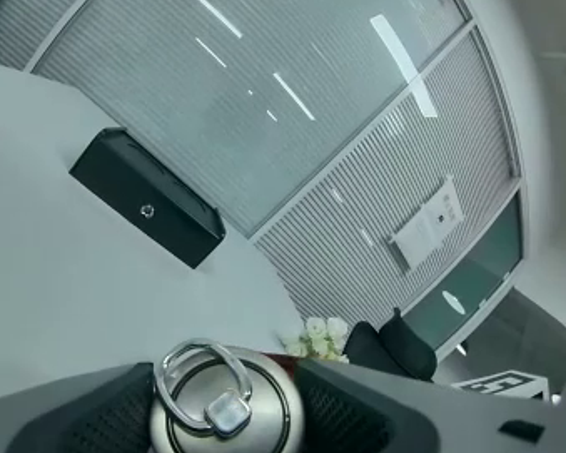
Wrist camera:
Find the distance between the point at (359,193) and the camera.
45.4 inches

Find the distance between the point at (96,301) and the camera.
6.8 inches

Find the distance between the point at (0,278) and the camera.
4.1 inches

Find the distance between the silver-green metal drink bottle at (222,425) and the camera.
2.4 inches

